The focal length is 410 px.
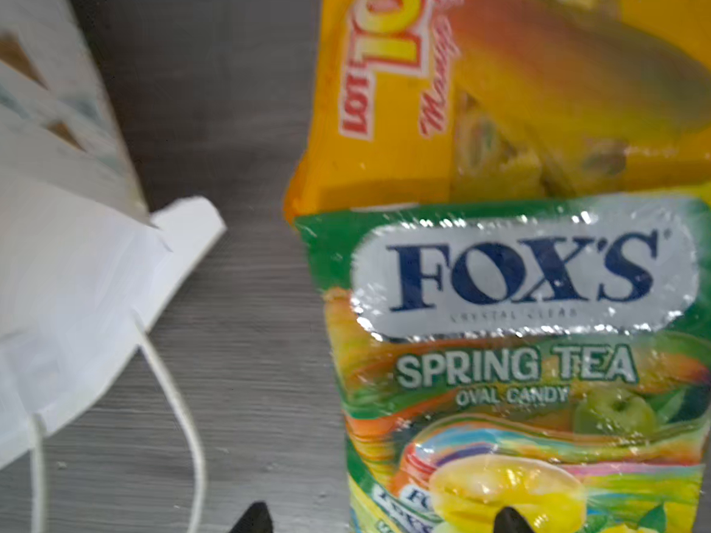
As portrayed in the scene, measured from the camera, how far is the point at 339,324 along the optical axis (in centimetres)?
13.8

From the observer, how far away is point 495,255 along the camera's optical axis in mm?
118

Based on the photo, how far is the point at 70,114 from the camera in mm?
140

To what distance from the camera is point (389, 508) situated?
0.501 ft

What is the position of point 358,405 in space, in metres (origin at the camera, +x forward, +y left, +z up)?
(0.143, -0.001, -0.047)

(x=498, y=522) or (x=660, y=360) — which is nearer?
(x=498, y=522)

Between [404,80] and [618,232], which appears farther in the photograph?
[404,80]

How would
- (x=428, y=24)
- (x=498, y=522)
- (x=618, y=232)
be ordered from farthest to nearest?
(x=428, y=24)
(x=618, y=232)
(x=498, y=522)

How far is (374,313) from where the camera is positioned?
13.1 centimetres

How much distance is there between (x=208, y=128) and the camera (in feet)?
0.702

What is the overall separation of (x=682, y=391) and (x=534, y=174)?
0.077 meters

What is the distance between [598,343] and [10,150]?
0.170 metres

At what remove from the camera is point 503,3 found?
0.417ft

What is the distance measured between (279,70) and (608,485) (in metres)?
0.214

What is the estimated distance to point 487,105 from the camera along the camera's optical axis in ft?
0.420

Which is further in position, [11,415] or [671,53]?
[11,415]

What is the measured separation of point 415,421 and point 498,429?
0.093ft

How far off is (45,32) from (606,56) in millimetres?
186

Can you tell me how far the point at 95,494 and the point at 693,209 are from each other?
280 millimetres

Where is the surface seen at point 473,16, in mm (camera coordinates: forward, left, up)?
(128, -37, 71)

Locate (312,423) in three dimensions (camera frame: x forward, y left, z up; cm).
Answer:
(19.2, 2.0, -7.0)

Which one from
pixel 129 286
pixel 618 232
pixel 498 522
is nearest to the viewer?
pixel 498 522

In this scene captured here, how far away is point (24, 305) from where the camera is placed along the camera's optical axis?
21.4 centimetres
